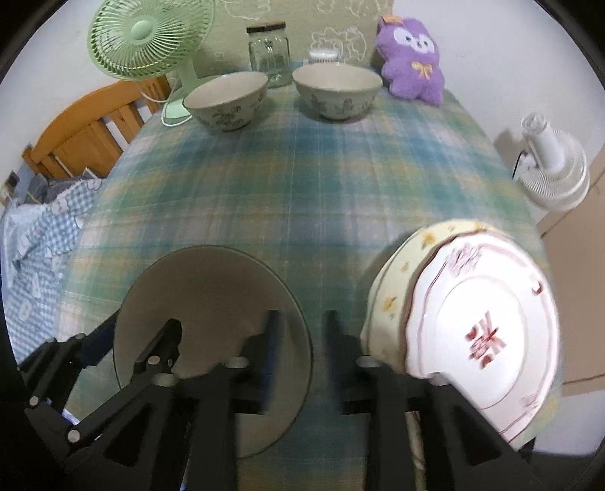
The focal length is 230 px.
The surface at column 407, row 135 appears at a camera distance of 0.281 m.
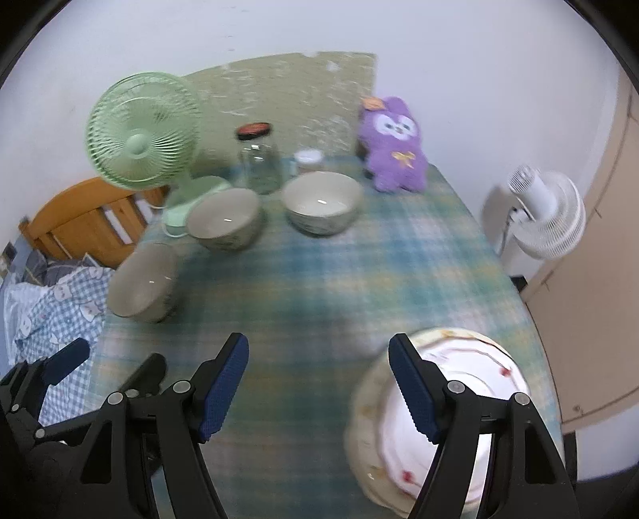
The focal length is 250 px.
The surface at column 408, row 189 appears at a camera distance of 0.467 m.
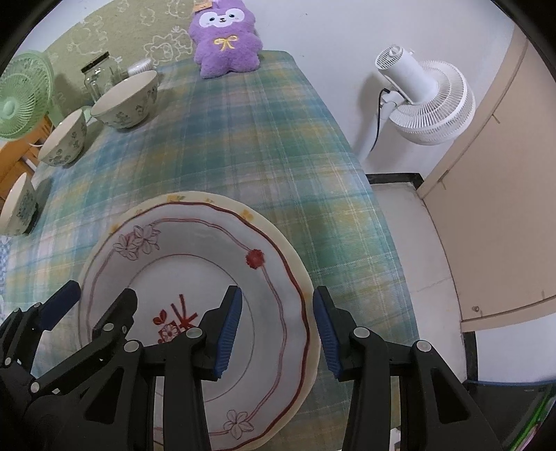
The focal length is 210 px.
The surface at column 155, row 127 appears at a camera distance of 0.257 m.
